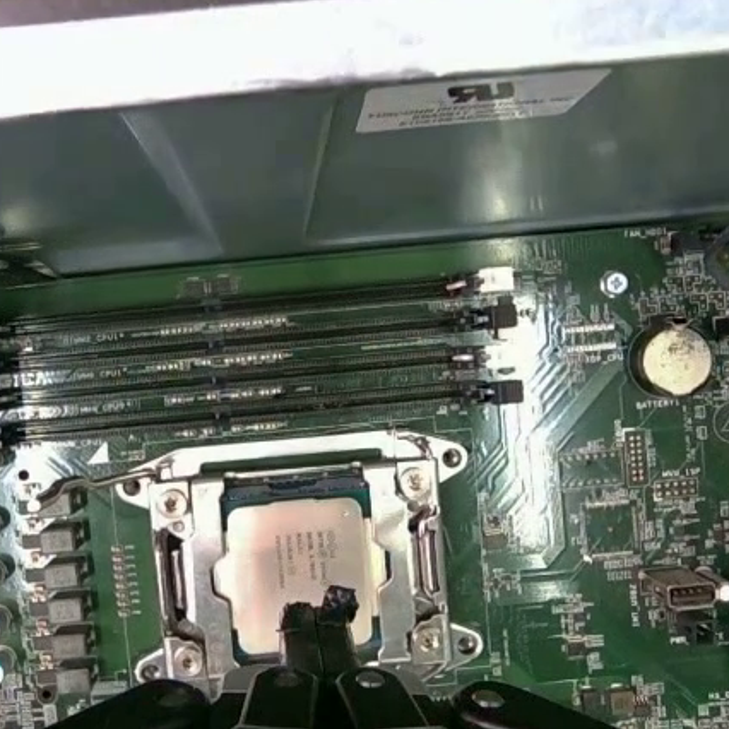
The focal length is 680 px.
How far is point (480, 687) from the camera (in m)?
0.110
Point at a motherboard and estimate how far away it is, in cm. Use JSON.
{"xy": [548, 515], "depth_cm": 20.2}
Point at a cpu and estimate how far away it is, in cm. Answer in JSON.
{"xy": [293, 546], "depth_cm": 19.4}
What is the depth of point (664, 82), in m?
0.087
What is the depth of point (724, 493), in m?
0.202
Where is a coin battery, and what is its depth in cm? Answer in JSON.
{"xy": [668, 353], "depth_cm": 19.5}
